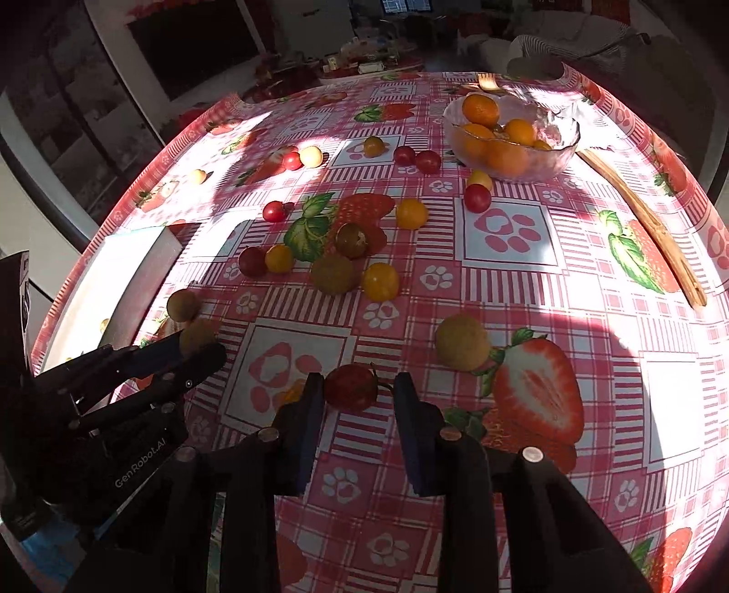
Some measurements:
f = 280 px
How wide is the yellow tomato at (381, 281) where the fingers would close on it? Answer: I'd put it at 2.0cm.
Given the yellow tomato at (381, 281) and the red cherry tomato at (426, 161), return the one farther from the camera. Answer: The red cherry tomato sits farther back.
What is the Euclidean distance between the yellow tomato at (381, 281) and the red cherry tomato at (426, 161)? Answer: Straight line: 12.7cm.
